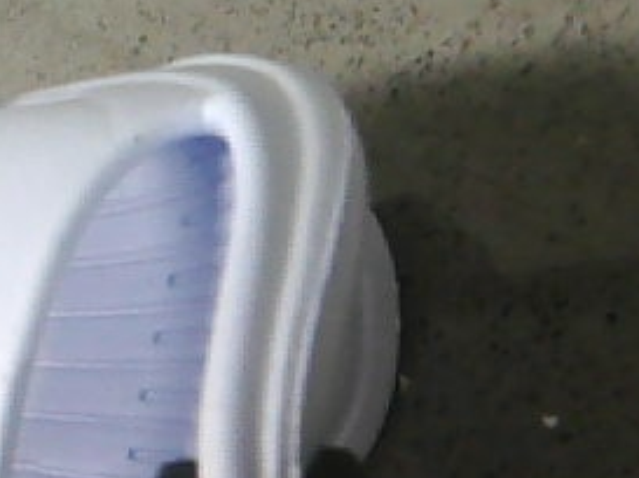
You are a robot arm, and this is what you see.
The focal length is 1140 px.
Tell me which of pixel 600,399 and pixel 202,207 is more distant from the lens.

pixel 600,399

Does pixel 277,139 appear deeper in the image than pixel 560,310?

no

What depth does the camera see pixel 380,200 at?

about 23.6 cm

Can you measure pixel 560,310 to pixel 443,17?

about 7.3 cm

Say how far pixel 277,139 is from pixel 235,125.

about 0.5 cm

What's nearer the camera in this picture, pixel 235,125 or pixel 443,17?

pixel 235,125

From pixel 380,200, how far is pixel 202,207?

about 8.7 cm

